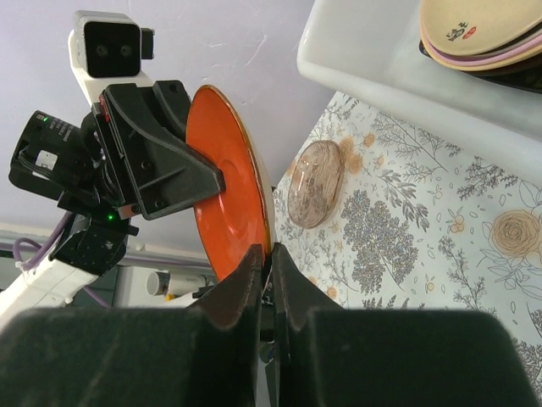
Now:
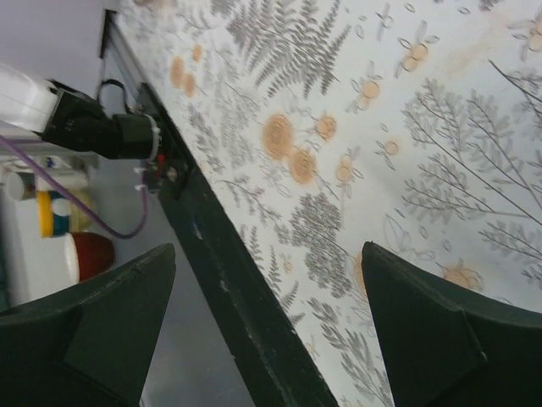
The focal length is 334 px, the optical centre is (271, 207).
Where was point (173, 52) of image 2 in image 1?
[310, 270]
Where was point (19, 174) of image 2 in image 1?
[158, 274]
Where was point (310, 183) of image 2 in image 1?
out of view
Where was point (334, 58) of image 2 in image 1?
out of view
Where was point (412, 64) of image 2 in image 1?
out of view
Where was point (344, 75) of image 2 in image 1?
out of view
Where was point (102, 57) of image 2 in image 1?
hidden
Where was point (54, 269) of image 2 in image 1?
hidden
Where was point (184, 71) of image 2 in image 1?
hidden
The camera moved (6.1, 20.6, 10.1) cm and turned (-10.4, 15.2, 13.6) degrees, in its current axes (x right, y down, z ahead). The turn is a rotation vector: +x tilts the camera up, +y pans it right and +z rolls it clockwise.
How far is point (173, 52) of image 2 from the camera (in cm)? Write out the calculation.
Same point in image 1: (310, 270)
Lens distortion: small
Corrected for the turn = (310, 270) rotated by (10.4, -15.2, -13.6) degrees = (228, 209)
Shift in y = 209 - 52 = 157 px
Pixels from centre = 209 - 207 = 2 px
Depth = (focal length * move down - pixels from centre * move ahead) / shift = (334 * 20.6 - 2 * 10.1) / 157 = (6880.4 - 20.2) / 157 = 6860.2 / 157 = 43.7 cm
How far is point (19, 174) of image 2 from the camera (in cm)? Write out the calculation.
Same point in image 1: (158, 274)
Lens distortion: small
Corrected for the turn = (158, 274) rotated by (10.4, -15.2, -13.6) degrees = (67, 256)
Shift in y = 256 - 174 = 82 px
Pixels from centre = 256 - 207 = 49 px
Depth = (focal length * move down - pixels from centre * move ahead) / shift = (334 * 20.6 - 49 * 10.1) / 82 = (6880.4 - 494.9) / 82 = 6385.5 / 82 = 77.9 cm
